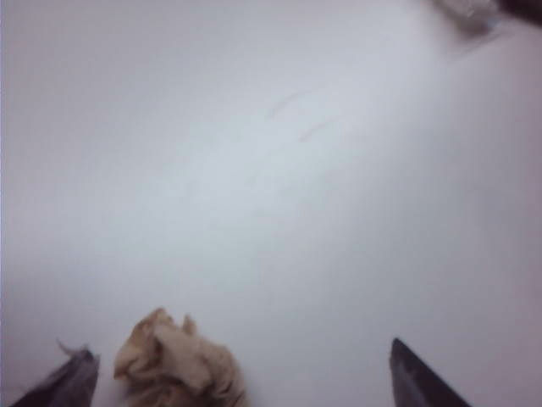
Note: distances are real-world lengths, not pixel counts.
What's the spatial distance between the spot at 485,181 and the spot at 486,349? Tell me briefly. ~4.7 inches
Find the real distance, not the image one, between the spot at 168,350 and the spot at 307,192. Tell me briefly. About 4.9 inches.
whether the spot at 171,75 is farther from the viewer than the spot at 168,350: yep
